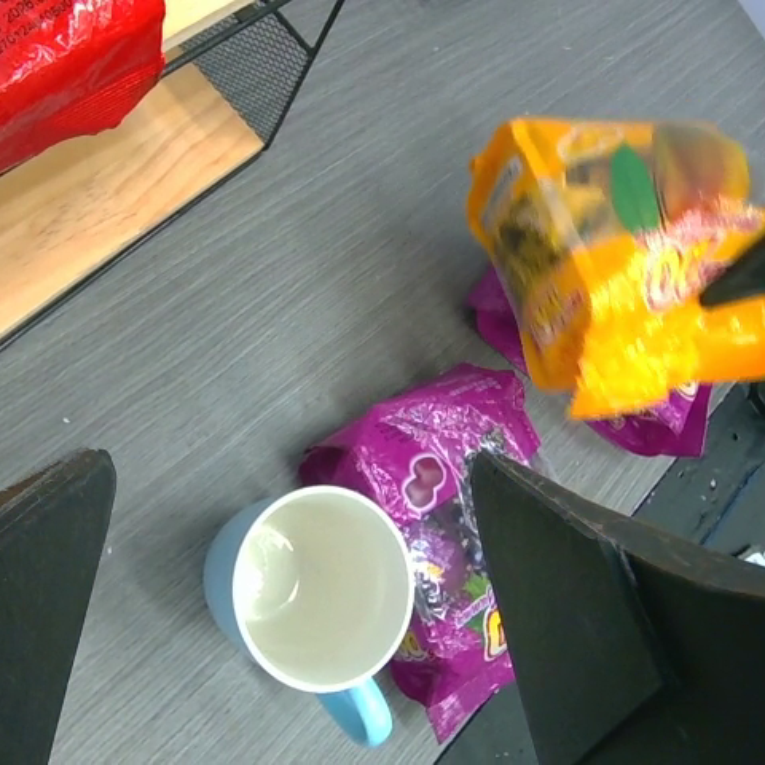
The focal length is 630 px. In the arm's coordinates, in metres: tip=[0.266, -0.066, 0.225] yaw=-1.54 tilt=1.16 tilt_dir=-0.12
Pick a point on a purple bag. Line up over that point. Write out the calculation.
Purple bag: at (670, 429)
Where the gripper would land: (169, 514)
Error right in the picture ≈ 0.324 m
Error up in the picture ≈ 0.058 m
Picture right, in the arm's axes = (cos(yaw), sin(yaw)) = (cos(-1.54), sin(-1.54)) = (0.031, -1.000)
Picture up, in the arm's axes = (-sin(yaw), cos(yaw)) = (1.000, 0.031)
Move = error right × picture right + error up × picture up = 0.324 × (0.031, -1.000) + 0.058 × (1.000, 0.031) = (0.068, -0.322) m
New position = tip + move = (0.266, -0.066) + (0.068, -0.322) = (0.334, -0.388) m
Distance to move = √(0.068² + (-0.322)²) = 0.329 m
Lined up before the move (within 0.02 m)? 0.329 ≥ 0.02, so no
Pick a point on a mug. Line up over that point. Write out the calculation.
Mug: at (308, 572)
Where the gripper would land: (169, 514)
Error right in the picture ≈ 0.071 m
Error up in the picture ≈ -0.031 m
Picture right, in the arm's axes = (cos(yaw), sin(yaw)) = (cos(-1.54), sin(-1.54)) = (0.031, -1.000)
Picture up, in the arm's axes = (-sin(yaw), cos(yaw)) = (1.000, 0.031)
Move = error right × picture right + error up × picture up = 0.071 × (0.031, -1.000) + (-0.031) × (1.000, 0.031) = (-0.029, -0.072) m
New position = tip + move = (0.266, -0.066) + (-0.029, -0.072) = (0.237, -0.138) m
Distance to move = √((-0.029)² + (-0.072)²) = 0.078 m
Lined up before the move (within 0.02 m)? 0.078 ≥ 0.02, so no
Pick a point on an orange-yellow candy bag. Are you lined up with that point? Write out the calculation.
Orange-yellow candy bag: at (606, 222)
Where the gripper would land: (169, 514)
Error right in the picture ≈ 0.178 m
Error up in the picture ≈ 0.131 m
Picture right, in the arm's axes = (cos(yaw), sin(yaw)) = (cos(-1.54), sin(-1.54)) = (0.031, -1.000)
Picture up, in the arm's axes = (-sin(yaw), cos(yaw)) = (1.000, 0.031)
Move = error right × picture right + error up × picture up = 0.178 × (0.031, -1.000) + 0.131 × (1.000, 0.031) = (0.137, -0.174) m
New position = tip + move = (0.266, -0.066) + (0.137, -0.174) = (0.403, -0.240) m
Distance to move = √(0.137² + (-0.174)²) = 0.221 m
Lined up (within 0.02 m)? 0.221 ≥ 0.02, so no
